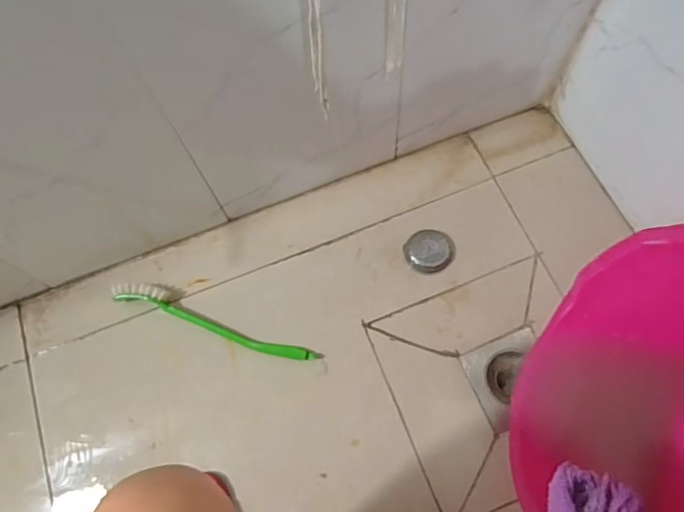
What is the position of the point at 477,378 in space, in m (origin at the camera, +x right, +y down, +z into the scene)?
(0.205, 0.186, 0.791)

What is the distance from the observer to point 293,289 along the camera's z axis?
0.840 metres

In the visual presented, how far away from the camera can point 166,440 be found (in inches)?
30.20

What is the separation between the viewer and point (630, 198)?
2.748 feet

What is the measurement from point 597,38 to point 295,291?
58.7 cm

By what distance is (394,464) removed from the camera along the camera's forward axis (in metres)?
0.749

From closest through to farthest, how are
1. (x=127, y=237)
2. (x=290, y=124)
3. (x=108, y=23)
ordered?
(x=108, y=23) → (x=290, y=124) → (x=127, y=237)

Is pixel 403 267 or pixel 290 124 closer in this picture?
pixel 290 124

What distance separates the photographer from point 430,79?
0.736 m

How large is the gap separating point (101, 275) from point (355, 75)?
1.735 feet

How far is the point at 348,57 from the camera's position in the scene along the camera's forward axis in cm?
64.5

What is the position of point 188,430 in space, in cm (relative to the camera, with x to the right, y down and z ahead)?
(-22.6, 25.6, 76.8)

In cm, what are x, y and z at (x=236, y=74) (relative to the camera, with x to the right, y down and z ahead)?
(-12.3, -21.1, 60.8)

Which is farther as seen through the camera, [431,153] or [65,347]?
[431,153]

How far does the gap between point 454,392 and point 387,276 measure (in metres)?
0.208

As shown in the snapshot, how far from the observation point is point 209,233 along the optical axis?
88.5 centimetres

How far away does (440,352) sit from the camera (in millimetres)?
804

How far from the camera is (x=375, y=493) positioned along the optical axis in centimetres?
73.8

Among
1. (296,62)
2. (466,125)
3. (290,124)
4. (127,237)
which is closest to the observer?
(296,62)

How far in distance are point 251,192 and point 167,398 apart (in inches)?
13.55

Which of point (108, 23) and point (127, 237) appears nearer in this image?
point (108, 23)

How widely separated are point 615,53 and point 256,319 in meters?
0.656

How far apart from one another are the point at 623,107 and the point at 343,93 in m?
0.420
